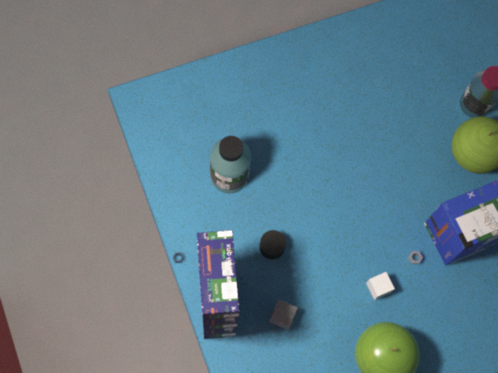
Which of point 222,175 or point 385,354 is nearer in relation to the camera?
point 385,354

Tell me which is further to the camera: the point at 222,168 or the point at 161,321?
the point at 161,321

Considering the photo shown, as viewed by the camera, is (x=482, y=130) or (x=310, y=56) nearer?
(x=482, y=130)

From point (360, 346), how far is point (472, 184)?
0.961ft

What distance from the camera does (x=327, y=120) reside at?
120.6 centimetres

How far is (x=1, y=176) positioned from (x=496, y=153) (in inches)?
51.35

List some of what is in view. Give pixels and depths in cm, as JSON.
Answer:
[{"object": "bottle", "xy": [481, 93], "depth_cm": 115.4}, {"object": "cube", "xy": [283, 314], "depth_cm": 109.0}]

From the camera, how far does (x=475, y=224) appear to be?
1.066 m

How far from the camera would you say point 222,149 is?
3.508 ft

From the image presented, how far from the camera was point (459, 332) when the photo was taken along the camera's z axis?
3.670ft

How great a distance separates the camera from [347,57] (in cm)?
123.9

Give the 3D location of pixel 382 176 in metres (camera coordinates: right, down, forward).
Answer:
(0.183, -0.014, 1.183)

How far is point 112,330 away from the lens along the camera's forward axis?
195.2 cm

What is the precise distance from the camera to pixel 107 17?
2.204 m

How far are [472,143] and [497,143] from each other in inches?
1.26

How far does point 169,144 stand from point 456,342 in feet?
1.522

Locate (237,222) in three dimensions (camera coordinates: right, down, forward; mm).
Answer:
(-15, 48, 1154)

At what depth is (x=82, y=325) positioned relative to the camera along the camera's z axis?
1.953 metres
